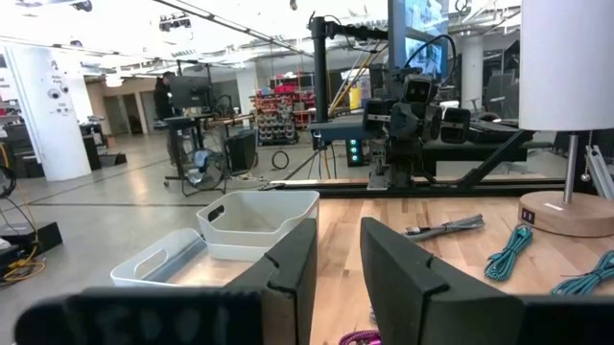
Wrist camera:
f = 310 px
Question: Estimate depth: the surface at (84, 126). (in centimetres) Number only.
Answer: 529.6

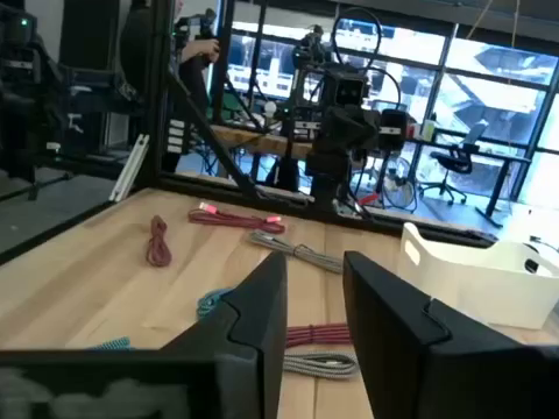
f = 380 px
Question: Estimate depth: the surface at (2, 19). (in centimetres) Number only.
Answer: 65.8

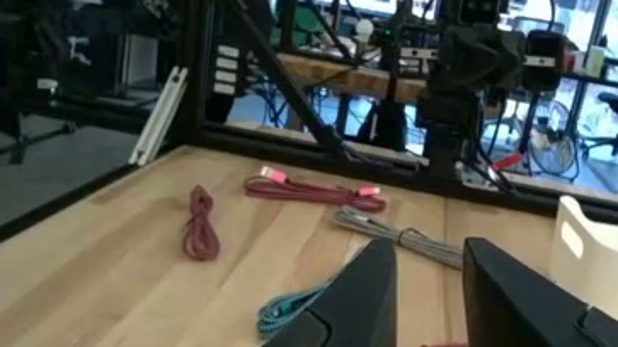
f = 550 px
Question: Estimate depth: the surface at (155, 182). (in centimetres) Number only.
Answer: 65.7

